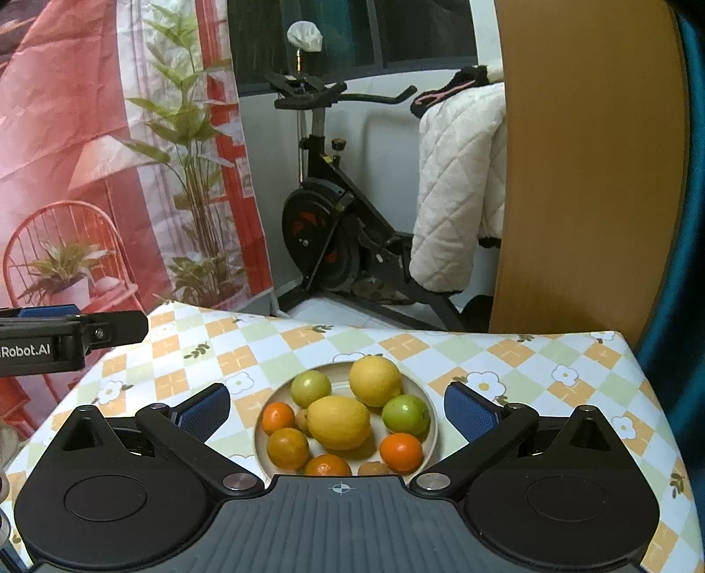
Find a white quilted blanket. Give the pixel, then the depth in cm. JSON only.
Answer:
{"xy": [454, 194], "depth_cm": 65.8}

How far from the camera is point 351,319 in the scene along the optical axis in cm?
140.8

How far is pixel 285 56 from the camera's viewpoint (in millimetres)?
1357

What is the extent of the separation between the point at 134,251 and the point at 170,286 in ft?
0.580

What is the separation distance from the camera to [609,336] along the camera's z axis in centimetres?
40.7

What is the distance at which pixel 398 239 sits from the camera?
0.952 metres

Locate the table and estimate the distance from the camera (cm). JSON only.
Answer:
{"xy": [573, 353], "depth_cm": 39.3}

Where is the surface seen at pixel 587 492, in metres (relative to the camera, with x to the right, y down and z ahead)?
(0.046, 0.034, 0.040)

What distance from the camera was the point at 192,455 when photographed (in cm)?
6.2

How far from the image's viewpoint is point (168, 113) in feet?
2.538

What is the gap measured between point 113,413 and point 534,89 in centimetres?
80.3

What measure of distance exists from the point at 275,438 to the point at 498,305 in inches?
19.44

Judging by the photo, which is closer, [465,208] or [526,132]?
[526,132]

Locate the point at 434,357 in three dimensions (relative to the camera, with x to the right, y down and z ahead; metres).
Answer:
(0.132, 0.068, 0.439)

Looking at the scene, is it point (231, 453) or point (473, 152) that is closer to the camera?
point (231, 453)

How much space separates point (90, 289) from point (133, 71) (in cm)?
67.2

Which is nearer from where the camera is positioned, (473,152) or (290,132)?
(473,152)

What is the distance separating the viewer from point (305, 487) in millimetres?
55

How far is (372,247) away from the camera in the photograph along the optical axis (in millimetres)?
924

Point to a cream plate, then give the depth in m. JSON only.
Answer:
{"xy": [430, 399], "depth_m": 0.342}

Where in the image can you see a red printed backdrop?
[66,132]

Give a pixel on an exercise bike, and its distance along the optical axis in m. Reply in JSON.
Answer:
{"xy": [326, 212], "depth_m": 1.226}

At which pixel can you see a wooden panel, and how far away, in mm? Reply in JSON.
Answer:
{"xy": [586, 176], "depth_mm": 360}
